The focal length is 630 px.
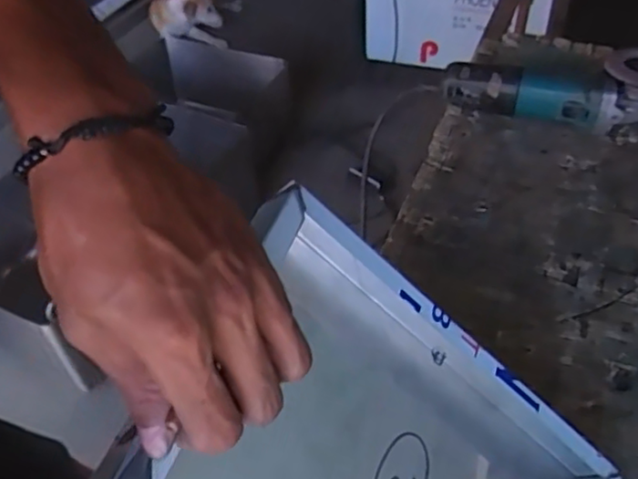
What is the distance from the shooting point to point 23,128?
232 mm

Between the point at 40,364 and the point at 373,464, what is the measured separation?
1144 mm

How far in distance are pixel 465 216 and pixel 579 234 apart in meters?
0.12

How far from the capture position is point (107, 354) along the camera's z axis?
0.788ft

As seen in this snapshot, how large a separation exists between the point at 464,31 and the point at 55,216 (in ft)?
7.34

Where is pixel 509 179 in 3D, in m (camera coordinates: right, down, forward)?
(0.233, -0.074, 0.772)

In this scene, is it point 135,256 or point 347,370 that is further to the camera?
point 347,370

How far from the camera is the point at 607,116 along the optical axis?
0.78 m

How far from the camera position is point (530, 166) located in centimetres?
78.6

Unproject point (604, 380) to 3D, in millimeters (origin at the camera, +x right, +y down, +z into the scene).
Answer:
(253, 124, 559)

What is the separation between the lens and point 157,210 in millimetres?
240

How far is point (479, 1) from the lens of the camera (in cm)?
216.9

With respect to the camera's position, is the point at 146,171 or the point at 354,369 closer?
the point at 146,171

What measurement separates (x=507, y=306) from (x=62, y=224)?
0.49 m

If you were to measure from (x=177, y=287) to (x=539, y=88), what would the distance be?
706 millimetres

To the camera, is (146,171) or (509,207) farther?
(509,207)

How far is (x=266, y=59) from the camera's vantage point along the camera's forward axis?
2172mm

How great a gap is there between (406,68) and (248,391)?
226.3 cm

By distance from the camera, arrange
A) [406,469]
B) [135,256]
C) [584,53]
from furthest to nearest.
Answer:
[584,53]
[406,469]
[135,256]

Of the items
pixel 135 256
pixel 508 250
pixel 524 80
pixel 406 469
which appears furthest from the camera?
pixel 524 80

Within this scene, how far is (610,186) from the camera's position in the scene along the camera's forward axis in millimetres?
745

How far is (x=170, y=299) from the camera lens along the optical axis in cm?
22.5

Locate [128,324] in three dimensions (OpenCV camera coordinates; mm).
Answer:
(-67, 30, 220)
